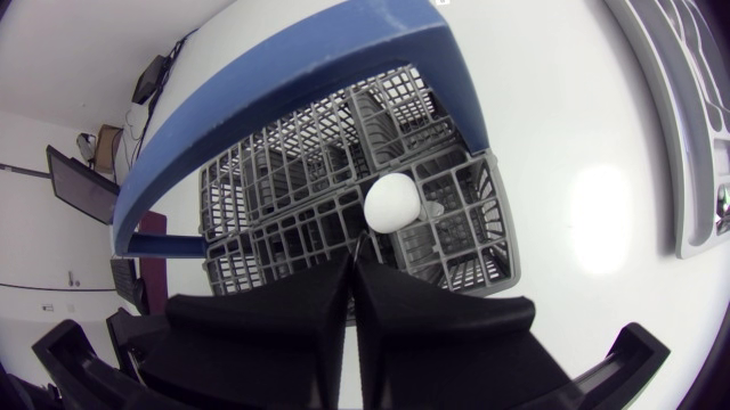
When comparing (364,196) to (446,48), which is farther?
(364,196)

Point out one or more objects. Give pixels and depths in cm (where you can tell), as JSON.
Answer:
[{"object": "spoon", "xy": [391, 204], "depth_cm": 10.3}, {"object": "basket", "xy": [457, 246]}]

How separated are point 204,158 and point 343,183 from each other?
3.56 inches

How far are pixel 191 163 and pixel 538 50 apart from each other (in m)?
0.311

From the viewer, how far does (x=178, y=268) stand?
435 millimetres

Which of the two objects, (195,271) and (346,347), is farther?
(195,271)

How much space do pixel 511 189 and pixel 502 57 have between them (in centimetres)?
14.0

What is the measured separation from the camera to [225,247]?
0.589ft

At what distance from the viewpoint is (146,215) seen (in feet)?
1.807

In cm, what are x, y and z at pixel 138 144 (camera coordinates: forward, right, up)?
(68.6, -78.1, 17.4)

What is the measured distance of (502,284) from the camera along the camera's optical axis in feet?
0.321

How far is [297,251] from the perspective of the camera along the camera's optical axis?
157mm

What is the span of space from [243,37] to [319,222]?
48.5 centimetres

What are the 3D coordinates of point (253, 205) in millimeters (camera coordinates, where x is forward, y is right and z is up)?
(179, -73, -10)

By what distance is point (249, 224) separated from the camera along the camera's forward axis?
0.170 metres

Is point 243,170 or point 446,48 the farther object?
point 243,170

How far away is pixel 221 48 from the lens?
465mm

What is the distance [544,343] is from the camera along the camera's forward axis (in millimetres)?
164
